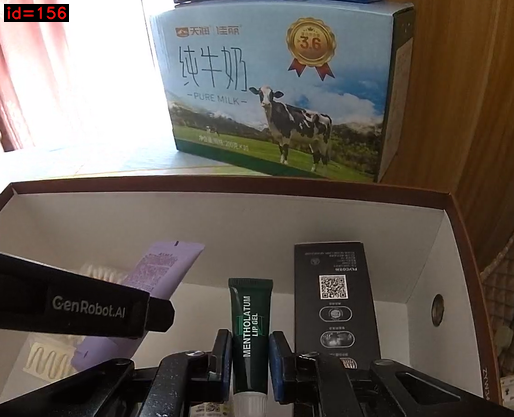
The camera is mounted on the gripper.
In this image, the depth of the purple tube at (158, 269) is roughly 0.202m.
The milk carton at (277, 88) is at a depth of 0.331m.
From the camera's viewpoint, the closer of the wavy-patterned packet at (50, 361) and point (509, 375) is the wavy-patterned packet at (50, 361).
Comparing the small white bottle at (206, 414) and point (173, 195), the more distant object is point (173, 195).
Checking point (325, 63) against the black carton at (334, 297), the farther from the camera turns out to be point (325, 63).
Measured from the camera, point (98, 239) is 0.271m away.
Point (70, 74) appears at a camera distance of 1.256m.
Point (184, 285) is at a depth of 0.293m.
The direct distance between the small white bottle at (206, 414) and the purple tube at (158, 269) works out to 0.097m.
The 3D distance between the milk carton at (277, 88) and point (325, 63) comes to 0.061m.
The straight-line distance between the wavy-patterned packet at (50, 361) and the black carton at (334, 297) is 0.202m.
